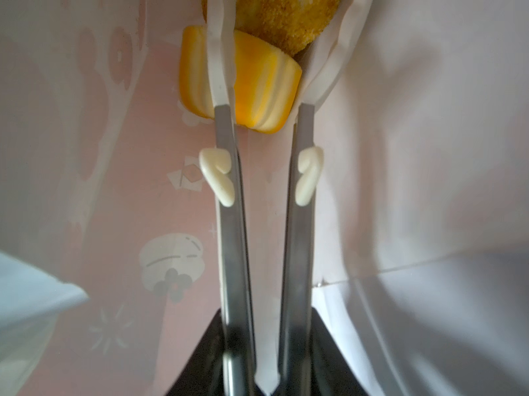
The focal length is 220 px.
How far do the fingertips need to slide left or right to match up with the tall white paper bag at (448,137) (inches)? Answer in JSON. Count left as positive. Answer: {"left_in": -2.2}
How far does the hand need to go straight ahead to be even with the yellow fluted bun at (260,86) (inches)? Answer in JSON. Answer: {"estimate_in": 4.6}
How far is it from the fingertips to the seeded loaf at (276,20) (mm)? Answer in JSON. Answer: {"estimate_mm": 170}
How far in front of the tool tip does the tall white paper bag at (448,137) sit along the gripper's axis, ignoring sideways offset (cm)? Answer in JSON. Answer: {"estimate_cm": 0.5}
